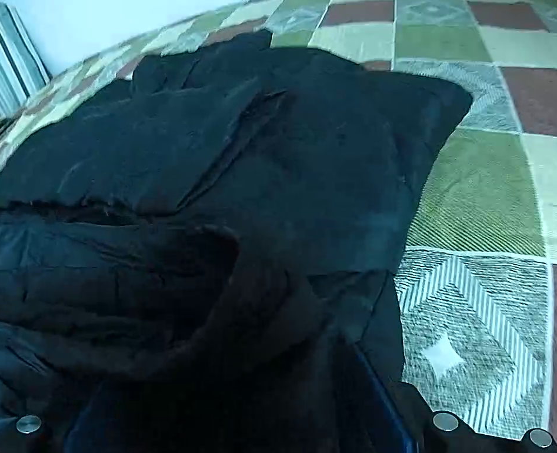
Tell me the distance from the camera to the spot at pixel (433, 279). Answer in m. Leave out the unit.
0.152
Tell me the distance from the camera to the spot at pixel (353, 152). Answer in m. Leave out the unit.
0.170
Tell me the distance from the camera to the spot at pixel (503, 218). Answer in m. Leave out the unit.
0.160
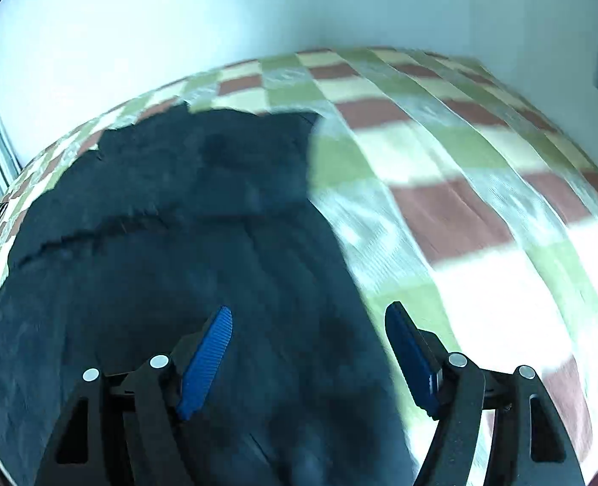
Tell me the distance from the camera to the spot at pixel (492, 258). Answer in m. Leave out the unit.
0.173
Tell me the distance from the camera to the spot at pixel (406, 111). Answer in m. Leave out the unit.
0.311
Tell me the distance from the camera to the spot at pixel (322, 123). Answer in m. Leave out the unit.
0.310
